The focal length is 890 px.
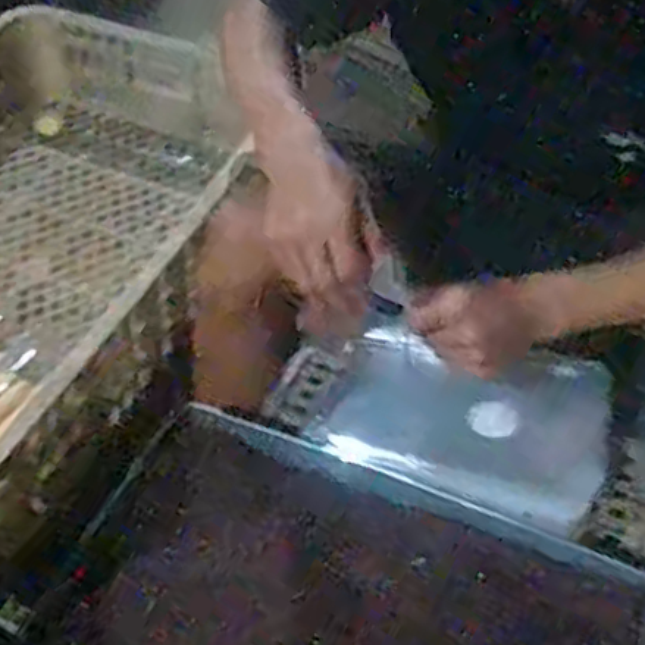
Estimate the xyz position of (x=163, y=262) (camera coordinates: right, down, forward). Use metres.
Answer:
(-0.152, -0.058, 0.856)

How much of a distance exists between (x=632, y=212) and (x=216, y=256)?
0.422 m

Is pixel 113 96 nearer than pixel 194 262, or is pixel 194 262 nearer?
pixel 194 262

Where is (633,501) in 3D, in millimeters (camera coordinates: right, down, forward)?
(314, 181, 906)

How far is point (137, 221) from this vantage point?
108.7 centimetres

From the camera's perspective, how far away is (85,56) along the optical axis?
3.896 feet

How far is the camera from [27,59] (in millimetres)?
1160

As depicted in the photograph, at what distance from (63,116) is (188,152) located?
8.70 inches

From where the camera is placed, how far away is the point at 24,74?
117.0 cm

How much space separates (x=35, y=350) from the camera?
0.973 m

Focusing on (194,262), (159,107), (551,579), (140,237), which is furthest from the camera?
(159,107)

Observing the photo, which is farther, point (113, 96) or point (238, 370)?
point (113, 96)

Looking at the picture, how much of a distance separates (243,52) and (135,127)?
17.5 centimetres

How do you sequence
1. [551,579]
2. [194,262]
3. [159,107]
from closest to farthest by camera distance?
1. [551,579]
2. [194,262]
3. [159,107]

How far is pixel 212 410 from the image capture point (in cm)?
86.8

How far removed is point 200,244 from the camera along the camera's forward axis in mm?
920

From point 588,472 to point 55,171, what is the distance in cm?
74.8

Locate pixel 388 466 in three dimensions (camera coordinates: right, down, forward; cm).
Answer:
(6.4, 14.0, 87.5)

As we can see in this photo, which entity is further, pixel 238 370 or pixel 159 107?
pixel 159 107

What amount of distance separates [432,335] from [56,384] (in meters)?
0.328

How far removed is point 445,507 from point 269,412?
8.45 inches

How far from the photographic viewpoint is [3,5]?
1.106m

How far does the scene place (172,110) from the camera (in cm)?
119.8
